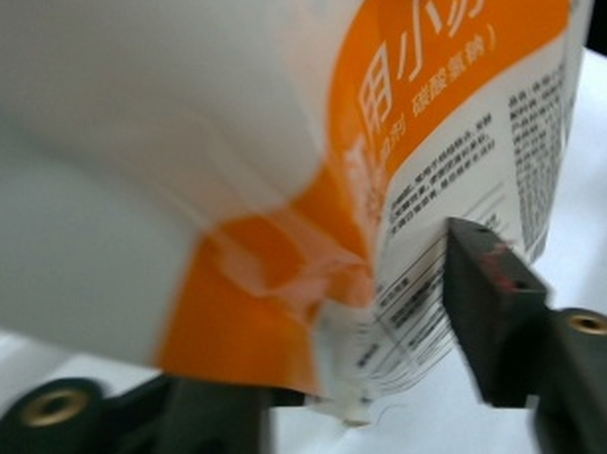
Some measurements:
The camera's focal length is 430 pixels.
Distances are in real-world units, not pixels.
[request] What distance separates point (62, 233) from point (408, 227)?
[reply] 2.4 inches.
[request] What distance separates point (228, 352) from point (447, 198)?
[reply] 2.2 inches.
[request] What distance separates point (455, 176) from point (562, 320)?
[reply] 1.4 inches.
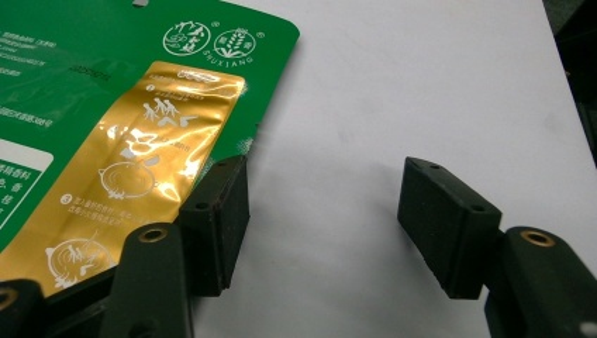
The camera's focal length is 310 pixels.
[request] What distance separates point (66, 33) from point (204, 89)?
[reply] 3.0 inches.
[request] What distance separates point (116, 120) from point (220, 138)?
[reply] 1.5 inches.
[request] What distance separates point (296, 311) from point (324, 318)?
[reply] 0.3 inches.
